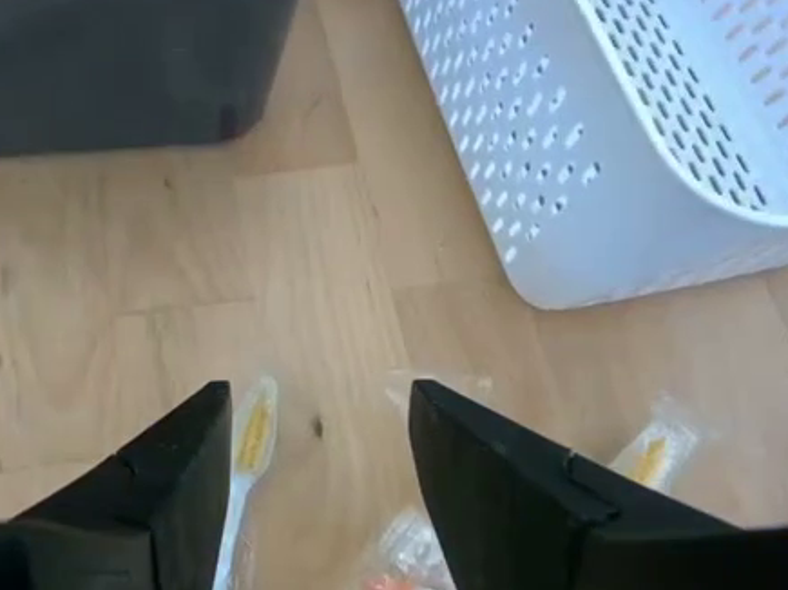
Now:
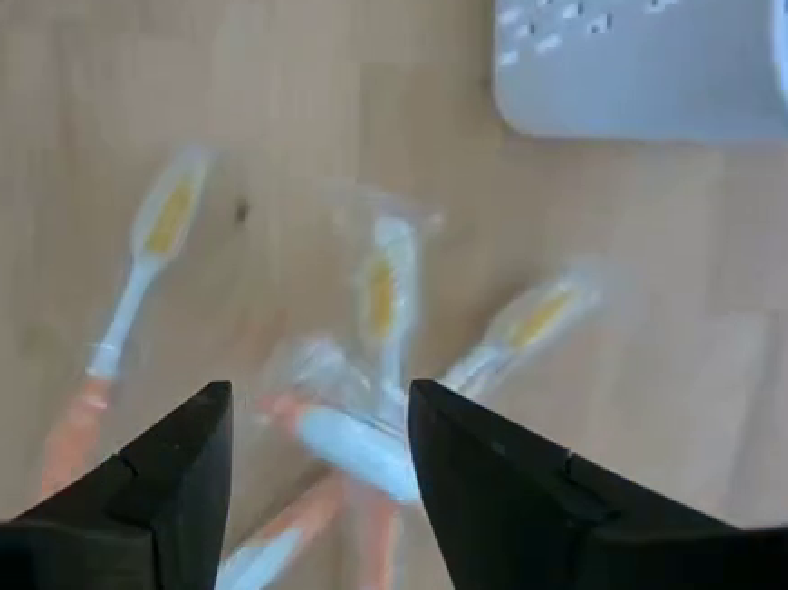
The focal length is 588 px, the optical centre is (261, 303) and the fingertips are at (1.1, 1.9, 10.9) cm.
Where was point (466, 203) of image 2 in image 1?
[519, 375]
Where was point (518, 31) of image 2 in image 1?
[509, 231]
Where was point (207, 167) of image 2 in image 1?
[278, 386]
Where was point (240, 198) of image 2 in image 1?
[314, 417]
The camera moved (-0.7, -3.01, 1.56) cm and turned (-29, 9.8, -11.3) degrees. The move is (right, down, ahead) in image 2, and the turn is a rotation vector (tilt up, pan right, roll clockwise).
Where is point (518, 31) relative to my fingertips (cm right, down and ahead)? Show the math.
In image 1: (509, 231)
Lens distortion: small
With the camera's turn undone = (509, 231) rotated by (29, -9.8, 11.3) degrees = (473, -52)
Shift in y = -52 − 31 = -83 px
Pixels from centre = -52 − 303 = -355 px
Depth = (focal length × move down − pixels from centre × move ahead) ÷ shift = (588 × (-3.01) − (-355) × 1.56) ÷ (-83) = (-1769.88 − (-553.8)) ÷ (-83) = -1216.08 ÷ (-83) = 14.7 cm
Right of the camera = (x − centre x) × depth ÷ focal length = (518 − 261) × 14.7 ÷ 588 = 6.4 cm
Down from the camera = (y − centre y) × depth ÷ focal length = (31 − 303) × 14.7 ÷ 588 = -6.8 cm
From the fingertips = (right, down, depth) − fingertips = (6.4, -6.8, 14.7) − (1.1, 1.9, 10.9) = (5.3, -8.7, 3.8) cm
Between the fingers? no
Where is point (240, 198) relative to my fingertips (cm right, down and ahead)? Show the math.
In image 1: (314, 417)
Lens distortion: small
With the camera's turn undone = (314, 417) rotated by (29, -9.8, 11.3) degrees = (218, 111)
Shift in y = 111 − 198 = -87 px
Pixels from centre = 111 − 303 = -192 px
Depth = (focal length × move down − pixels from centre × move ahead) ÷ shift = (588 × (-3.01) − (-192) × 1.56) ÷ (-87) = (-1769.88 − (-299.52)) ÷ (-87) = -1470.36 ÷ (-87) = 16.9 cm
Right of the camera = (x − centre x) × depth ÷ focal length = (240 − 261) × 16.9 ÷ 588 = -0.6 cm
Down from the camera = (y − centre y) × depth ÷ focal length = (198 − 303) × 16.9 ÷ 588 = -3.0 cm
From the fingertips = (right, down, depth) − fingertips = (-0.6, -3.0, 16.9) − (1.1, 1.9, 10.9) = (-1.7, -4.9, 6.0) cm
Between the fingers? no
